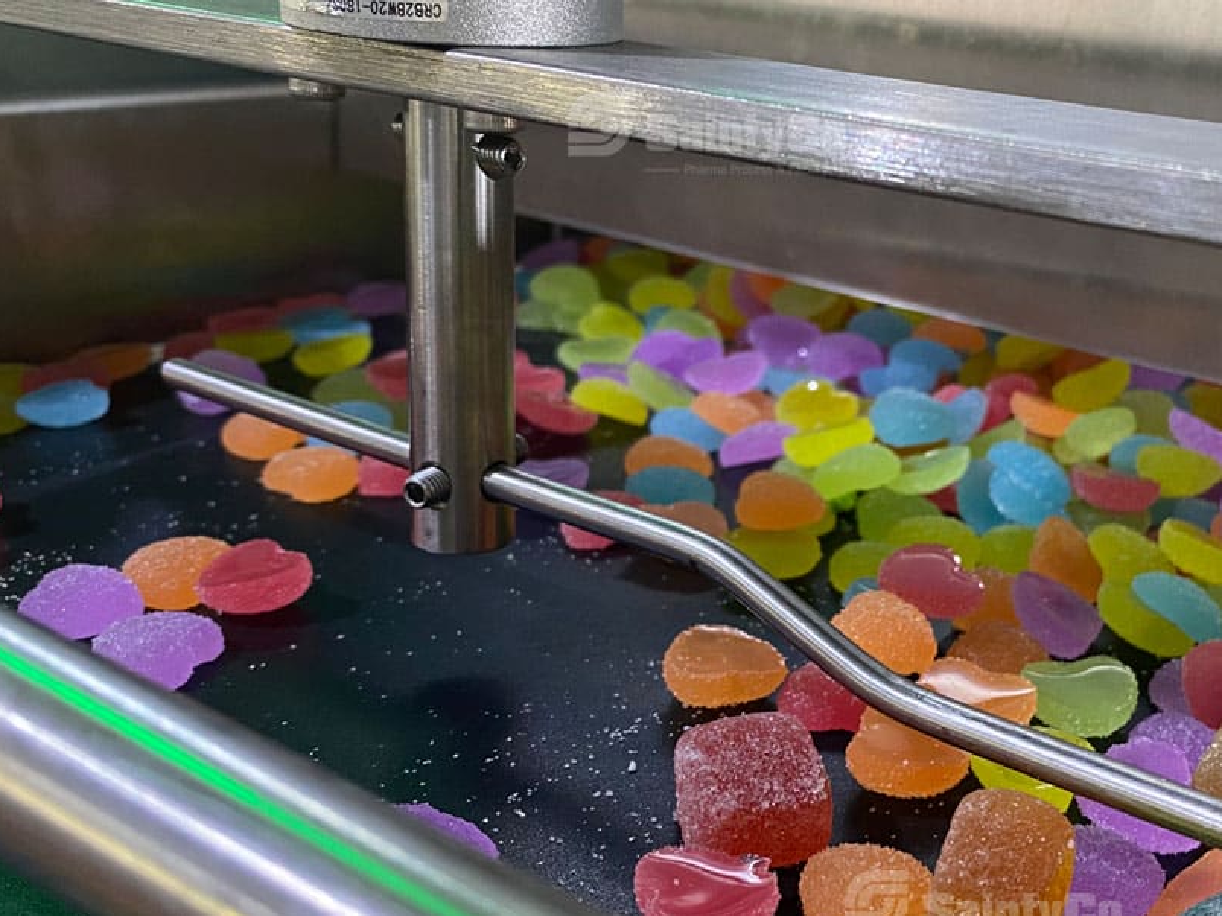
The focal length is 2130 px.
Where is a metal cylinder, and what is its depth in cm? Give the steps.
Position in the image: (458, 326)
Edges: (451, 108), (466, 548)
Apparent size = sqrt((466 - 451)^2 + (548 - 108)^2) = 440 px
Actual size ≈ 6.0 cm
Distance = focal length * actual size / apparent size = 2130 * 6.0 / 440 = 29.0 cm
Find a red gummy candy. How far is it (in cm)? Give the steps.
Position in the image: (752, 788)
Edges: (673, 747), (828, 826)
Apparent size = sqrt((828 - 673)^2 + (826 - 747)^2) = 174 px
Actual size ≈ 2.2 cm
Distance = focal length * actual size / apparent size = 2130 * 2.2 / 174 = 26.9 cm
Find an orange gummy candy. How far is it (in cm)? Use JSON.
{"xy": [1003, 868], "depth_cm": 25.3}
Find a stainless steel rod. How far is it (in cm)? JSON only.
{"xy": [817, 642], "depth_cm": 27.7}
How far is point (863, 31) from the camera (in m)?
0.39
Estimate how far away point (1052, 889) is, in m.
0.25
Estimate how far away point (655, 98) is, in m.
0.22
